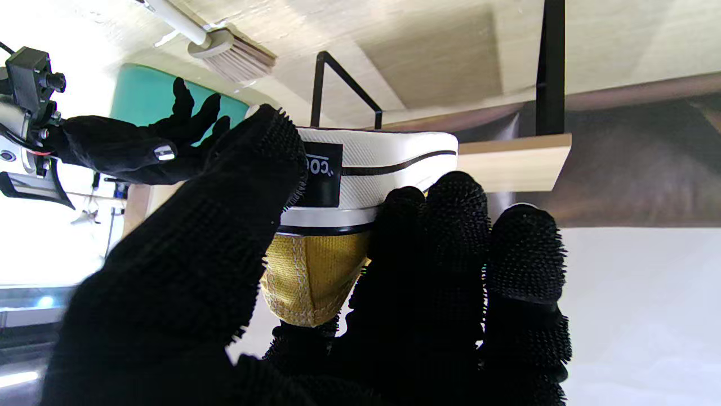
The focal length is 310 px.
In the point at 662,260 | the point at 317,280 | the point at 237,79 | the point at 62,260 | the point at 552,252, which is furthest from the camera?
the point at 62,260

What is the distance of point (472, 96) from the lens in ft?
1.72

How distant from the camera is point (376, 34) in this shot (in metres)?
0.40

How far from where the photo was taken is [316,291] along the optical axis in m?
0.11

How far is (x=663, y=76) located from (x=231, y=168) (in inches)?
22.88

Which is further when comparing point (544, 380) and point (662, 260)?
point (662, 260)

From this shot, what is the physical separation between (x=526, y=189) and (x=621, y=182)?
12.3cm

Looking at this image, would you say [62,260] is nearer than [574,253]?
No

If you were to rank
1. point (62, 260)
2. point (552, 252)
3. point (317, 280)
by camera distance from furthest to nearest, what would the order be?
1. point (62, 260)
2. point (317, 280)
3. point (552, 252)

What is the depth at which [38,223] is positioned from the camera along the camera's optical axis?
205.2cm

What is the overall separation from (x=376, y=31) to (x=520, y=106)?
0.28m

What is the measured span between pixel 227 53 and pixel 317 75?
131 millimetres

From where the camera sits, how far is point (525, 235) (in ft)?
0.28

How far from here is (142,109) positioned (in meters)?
0.48

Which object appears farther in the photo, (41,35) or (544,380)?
(41,35)

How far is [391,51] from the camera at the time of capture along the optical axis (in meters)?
0.43

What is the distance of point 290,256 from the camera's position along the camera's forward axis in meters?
0.11

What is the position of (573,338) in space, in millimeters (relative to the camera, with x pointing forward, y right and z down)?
(410, 297, 165)

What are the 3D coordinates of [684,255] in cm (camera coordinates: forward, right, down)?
(37.2, 40.9, 4.9)

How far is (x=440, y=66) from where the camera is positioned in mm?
453

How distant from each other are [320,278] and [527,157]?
0.925ft

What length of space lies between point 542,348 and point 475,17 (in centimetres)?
38.1

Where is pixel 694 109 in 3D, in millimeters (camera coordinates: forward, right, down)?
(394, 449, -139)
